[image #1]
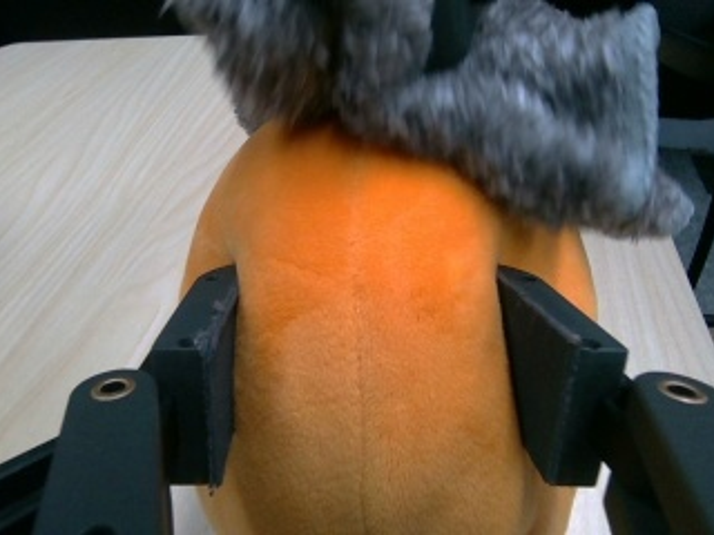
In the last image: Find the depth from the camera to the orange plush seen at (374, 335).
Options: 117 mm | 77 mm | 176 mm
77 mm
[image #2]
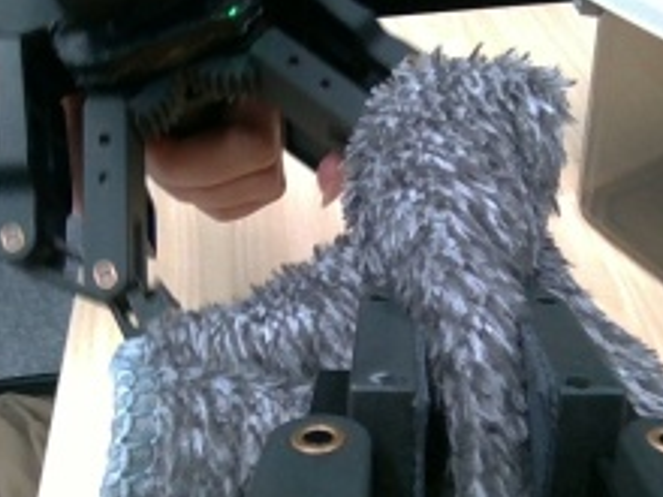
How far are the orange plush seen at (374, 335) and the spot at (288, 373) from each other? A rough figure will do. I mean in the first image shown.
15 mm.
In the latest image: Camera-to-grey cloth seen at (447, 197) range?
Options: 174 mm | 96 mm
96 mm
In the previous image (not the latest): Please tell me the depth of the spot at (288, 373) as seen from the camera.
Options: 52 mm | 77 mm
77 mm
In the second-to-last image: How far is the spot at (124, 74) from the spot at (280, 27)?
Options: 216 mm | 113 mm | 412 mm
412 mm
